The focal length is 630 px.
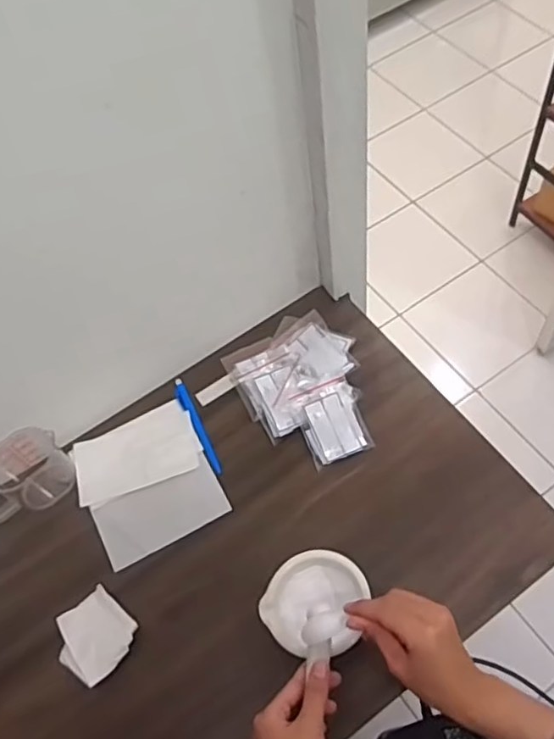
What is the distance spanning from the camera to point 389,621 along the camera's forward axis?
1.586ft

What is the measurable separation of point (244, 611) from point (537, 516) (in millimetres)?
324

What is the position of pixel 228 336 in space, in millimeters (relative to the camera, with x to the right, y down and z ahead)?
(-59, -38, 808)

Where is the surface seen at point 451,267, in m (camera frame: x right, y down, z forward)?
(0.534, -0.305, 1.896)

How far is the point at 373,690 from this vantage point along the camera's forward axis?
0.582 meters

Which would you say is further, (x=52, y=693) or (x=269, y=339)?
(x=269, y=339)

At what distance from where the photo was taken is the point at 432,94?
2.461m

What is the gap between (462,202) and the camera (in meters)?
1.979

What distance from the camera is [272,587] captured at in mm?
601

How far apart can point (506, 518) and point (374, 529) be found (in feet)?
0.463

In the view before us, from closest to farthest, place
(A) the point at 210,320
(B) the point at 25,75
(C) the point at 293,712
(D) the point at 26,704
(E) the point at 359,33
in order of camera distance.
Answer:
1. (C) the point at 293,712
2. (E) the point at 359,33
3. (D) the point at 26,704
4. (B) the point at 25,75
5. (A) the point at 210,320

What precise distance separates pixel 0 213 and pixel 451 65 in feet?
7.330

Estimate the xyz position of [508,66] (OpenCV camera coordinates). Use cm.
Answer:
(89.1, -114.6, 242.2)

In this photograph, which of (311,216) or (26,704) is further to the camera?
(311,216)

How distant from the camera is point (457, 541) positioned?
0.635m

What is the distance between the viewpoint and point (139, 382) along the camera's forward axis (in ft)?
2.538

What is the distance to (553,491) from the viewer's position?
4.788 feet

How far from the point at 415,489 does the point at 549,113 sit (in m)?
1.267

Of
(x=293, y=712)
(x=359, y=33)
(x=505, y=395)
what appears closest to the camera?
(x=293, y=712)

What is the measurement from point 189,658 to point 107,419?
0.970ft

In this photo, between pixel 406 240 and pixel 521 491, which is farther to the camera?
pixel 406 240

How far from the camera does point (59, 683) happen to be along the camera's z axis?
2.029 feet

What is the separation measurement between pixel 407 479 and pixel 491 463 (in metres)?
0.095
